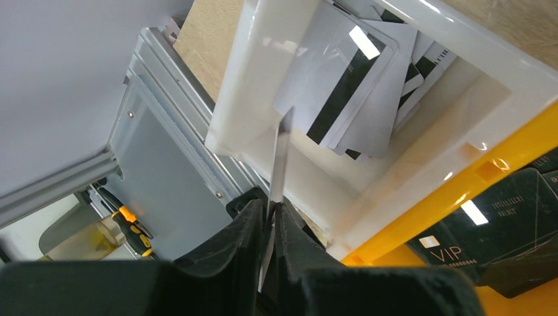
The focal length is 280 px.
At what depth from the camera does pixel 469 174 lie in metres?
0.111

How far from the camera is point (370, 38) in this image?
0.162 metres

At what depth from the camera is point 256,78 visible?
172mm

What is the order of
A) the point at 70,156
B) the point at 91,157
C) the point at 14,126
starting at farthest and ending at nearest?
the point at 91,157, the point at 70,156, the point at 14,126

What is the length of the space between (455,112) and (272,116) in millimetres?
137

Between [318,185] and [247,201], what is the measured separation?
11.4 cm

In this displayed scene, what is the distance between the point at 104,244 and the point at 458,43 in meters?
0.707

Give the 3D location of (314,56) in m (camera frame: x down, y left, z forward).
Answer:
(-0.068, -0.021, 0.185)

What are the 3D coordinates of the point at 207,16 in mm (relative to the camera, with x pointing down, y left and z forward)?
(-126, 66, 245)

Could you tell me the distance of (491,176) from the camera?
10.6 cm

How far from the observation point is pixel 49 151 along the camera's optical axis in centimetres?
37.0

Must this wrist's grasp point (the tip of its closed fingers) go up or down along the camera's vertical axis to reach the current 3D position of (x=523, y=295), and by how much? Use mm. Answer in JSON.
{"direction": "down", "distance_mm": 64}

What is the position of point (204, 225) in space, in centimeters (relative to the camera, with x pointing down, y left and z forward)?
(9.6, 11.6, 41.6)

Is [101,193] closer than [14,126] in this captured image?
No

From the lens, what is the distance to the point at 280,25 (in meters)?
0.151

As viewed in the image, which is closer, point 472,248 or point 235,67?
point 235,67

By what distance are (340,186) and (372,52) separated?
0.372ft

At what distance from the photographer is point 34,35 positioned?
0.214m

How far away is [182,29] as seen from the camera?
0.269m

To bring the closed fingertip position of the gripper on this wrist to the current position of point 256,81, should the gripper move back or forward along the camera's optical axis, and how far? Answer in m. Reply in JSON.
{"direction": "forward", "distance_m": 0.027}

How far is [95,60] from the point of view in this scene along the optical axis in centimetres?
28.3

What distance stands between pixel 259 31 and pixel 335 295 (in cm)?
13.4

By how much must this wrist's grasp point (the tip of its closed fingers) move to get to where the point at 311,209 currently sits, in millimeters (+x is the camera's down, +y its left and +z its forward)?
(14, -30, 75)

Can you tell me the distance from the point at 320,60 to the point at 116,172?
0.473 m

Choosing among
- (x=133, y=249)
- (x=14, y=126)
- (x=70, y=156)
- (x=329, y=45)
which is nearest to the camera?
(x=329, y=45)

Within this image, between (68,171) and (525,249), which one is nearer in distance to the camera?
(525,249)

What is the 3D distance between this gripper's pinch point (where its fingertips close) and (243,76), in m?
0.073
